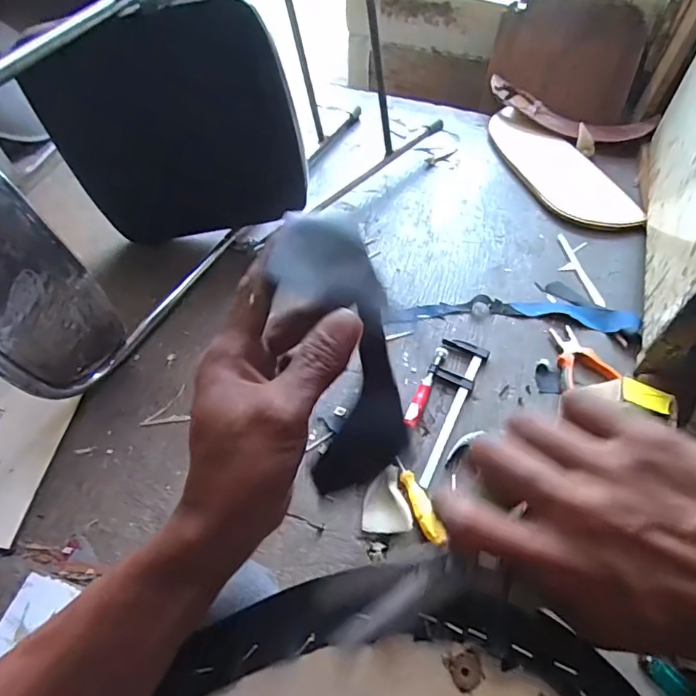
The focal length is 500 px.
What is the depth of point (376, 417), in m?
0.26
